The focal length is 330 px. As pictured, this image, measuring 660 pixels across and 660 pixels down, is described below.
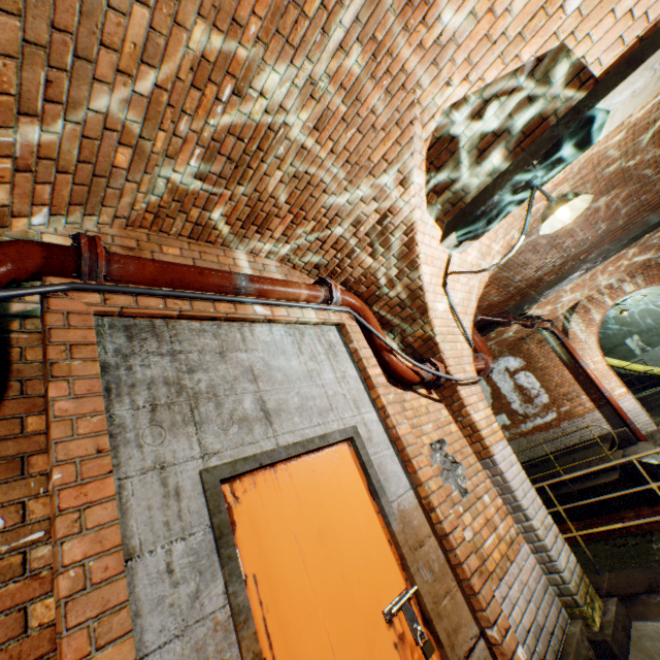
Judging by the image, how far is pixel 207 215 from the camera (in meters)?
2.66

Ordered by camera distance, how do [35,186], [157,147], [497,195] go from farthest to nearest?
[497,195] → [157,147] → [35,186]

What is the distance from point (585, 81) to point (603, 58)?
16 centimetres

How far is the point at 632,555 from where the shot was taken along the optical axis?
805cm

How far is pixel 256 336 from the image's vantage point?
252cm

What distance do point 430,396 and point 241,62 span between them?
11.2 ft

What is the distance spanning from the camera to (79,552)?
1.24 metres

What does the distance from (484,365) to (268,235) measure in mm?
3628

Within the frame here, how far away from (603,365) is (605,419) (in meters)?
1.65

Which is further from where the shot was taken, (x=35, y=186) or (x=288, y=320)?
(x=288, y=320)

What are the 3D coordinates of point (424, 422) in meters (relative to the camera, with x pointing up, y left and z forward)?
(-0.95, -0.98, 3.41)

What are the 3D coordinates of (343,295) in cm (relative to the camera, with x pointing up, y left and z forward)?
(36, -15, 348)

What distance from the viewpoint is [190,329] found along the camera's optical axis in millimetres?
2195

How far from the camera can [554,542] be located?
10.7 ft

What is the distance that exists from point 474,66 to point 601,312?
11.0m

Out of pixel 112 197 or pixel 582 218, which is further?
pixel 582 218

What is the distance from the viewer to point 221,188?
8.20 feet

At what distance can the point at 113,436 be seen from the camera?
5.20 feet

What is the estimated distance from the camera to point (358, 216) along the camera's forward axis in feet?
10.2

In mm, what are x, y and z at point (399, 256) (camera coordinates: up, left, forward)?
(759, -717, 3398)

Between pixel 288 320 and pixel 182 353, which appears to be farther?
pixel 288 320

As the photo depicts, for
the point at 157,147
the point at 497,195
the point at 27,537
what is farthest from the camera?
the point at 497,195

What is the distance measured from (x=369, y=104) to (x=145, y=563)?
2973 mm
